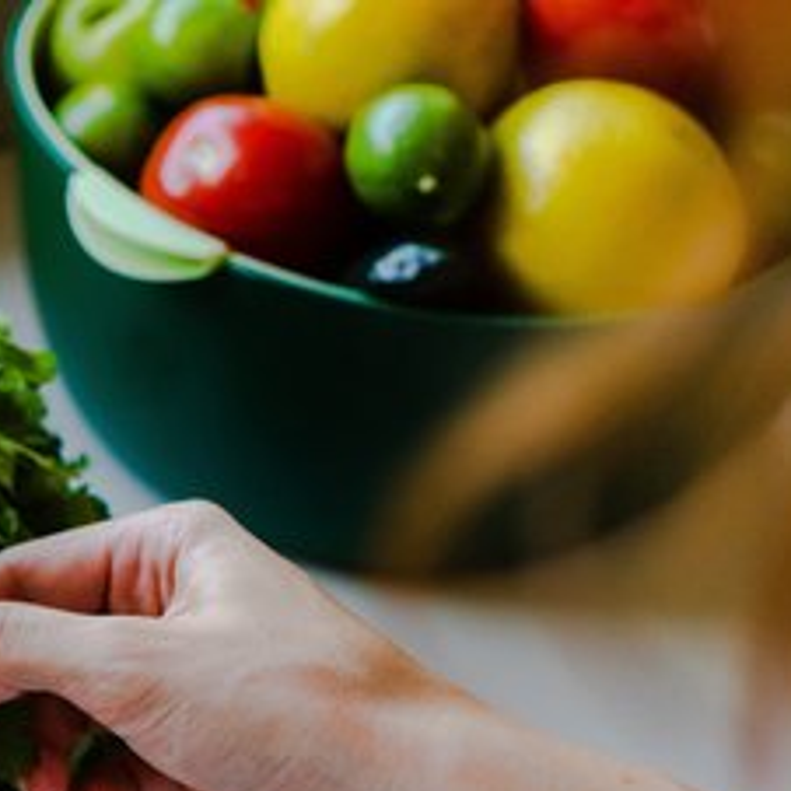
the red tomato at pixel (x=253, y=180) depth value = 0.971 m
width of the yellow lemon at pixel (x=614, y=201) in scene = 0.066 m
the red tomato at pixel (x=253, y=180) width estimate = 0.058 m
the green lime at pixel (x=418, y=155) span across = 0.041 m
